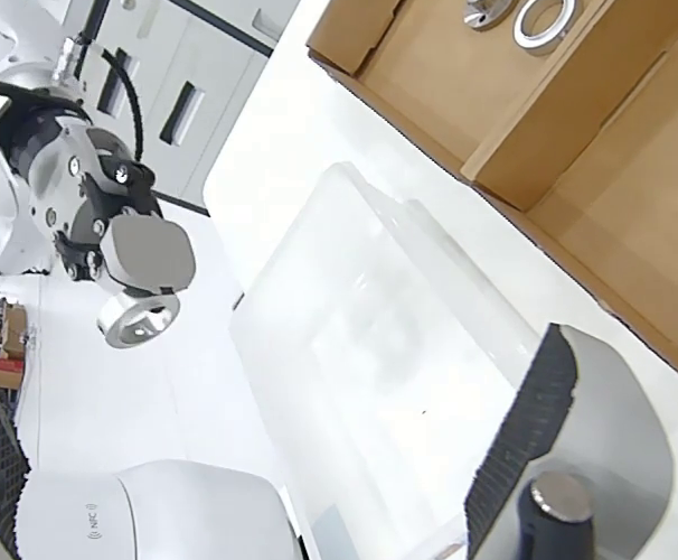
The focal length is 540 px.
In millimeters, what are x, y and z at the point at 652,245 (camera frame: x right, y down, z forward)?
(189, -20, 347)

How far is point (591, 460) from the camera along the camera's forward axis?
8.0 centimetres

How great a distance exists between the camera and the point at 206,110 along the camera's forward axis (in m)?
1.055

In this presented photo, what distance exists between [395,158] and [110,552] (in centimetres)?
46.5

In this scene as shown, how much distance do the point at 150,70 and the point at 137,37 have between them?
5.7 cm

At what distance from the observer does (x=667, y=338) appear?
0.321 m

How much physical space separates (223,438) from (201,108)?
158.9 cm

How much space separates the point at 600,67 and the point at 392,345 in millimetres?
259

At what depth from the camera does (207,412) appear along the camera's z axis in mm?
2394

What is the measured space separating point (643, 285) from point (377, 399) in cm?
23.6

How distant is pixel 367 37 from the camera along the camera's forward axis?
618 millimetres

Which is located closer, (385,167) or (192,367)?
(385,167)

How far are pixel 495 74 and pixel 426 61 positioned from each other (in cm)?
9.4

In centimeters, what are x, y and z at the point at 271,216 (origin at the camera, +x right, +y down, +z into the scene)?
(-10.2, -8.4, 73.7)

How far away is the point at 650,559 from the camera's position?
0.969ft

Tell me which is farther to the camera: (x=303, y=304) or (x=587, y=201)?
(x=303, y=304)

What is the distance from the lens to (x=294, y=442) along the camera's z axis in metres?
0.433

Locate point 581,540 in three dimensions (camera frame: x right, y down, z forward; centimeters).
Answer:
(3.3, 3.5, 7.2)

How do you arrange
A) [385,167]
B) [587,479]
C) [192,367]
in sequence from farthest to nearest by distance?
1. [192,367]
2. [385,167]
3. [587,479]

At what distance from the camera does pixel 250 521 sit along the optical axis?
53.5 cm

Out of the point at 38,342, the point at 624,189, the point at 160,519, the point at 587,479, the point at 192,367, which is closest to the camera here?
the point at 587,479

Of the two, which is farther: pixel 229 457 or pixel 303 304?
pixel 229 457

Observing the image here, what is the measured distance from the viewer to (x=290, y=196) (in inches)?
27.93
